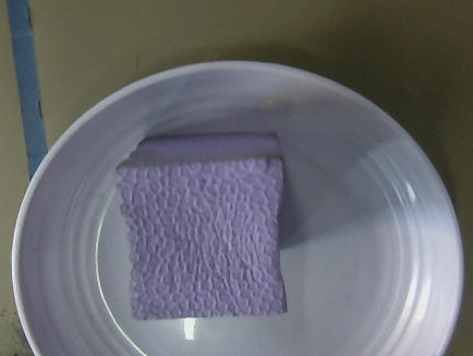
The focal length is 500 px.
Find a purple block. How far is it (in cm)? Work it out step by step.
Location: (207, 240)
Endpoints: (129, 229), (278, 223)
Size in the image = √((278 − 129)² + (229 − 223)²) = 149 px
Physical size ≈ 5.3 cm
Distance from the camera = focal length × physical size ÷ size in the image = 500 × 5.3 ÷ 149 = 17.8 cm
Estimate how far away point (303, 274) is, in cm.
24.5
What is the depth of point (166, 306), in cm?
18.7
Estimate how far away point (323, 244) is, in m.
0.240
